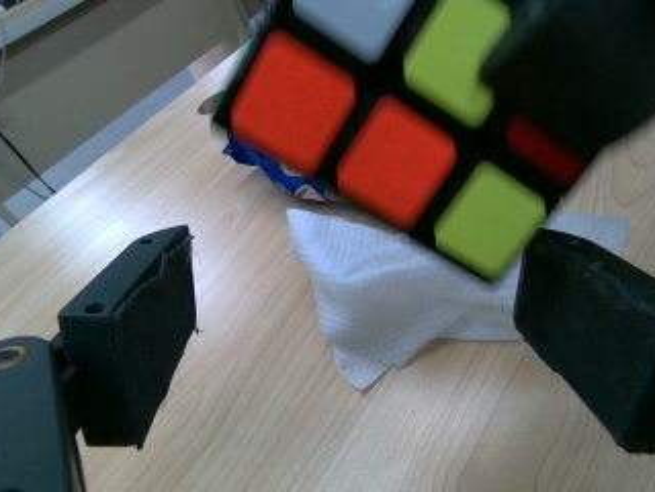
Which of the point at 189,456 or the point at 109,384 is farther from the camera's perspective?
the point at 189,456

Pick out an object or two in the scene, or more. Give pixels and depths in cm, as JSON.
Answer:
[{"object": "white paper tissue", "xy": [389, 298], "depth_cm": 18.6}, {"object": "cube", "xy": [389, 132], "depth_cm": 8.1}]

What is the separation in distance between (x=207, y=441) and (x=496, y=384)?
0.420 ft

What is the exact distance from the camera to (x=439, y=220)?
0.09 m

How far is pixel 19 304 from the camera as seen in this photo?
328mm

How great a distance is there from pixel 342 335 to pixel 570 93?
155 mm

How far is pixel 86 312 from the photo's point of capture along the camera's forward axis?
0.225 ft

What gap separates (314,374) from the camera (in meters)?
0.21

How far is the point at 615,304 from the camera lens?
0.237 ft

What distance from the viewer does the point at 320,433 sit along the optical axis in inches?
7.36

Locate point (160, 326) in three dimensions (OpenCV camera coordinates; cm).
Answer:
(-3.2, 1.5, 8.3)

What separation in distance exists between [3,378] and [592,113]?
89 millimetres

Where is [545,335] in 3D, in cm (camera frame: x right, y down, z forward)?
(4.3, 1.8, 9.0)

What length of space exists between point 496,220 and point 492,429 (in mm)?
113

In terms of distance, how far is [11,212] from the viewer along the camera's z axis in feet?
4.54

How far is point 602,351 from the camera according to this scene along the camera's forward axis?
0.07m

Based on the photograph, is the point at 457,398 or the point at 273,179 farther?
the point at 273,179

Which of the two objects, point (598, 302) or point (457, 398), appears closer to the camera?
point (598, 302)
